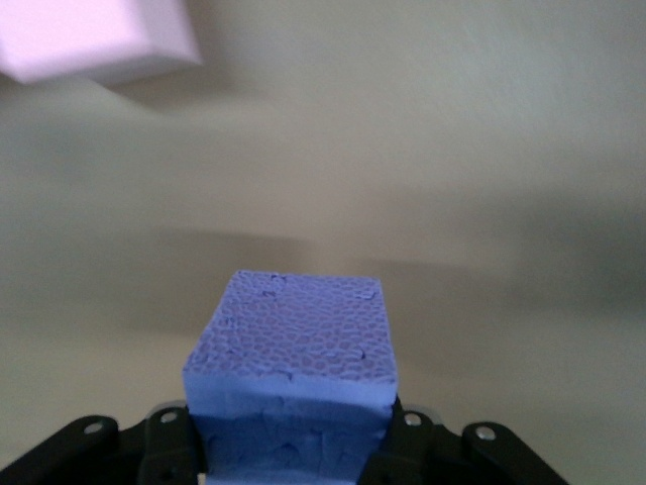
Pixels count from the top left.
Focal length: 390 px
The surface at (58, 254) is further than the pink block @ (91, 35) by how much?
4 inches
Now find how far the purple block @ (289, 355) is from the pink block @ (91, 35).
6 inches
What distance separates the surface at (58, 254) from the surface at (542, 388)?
13 inches
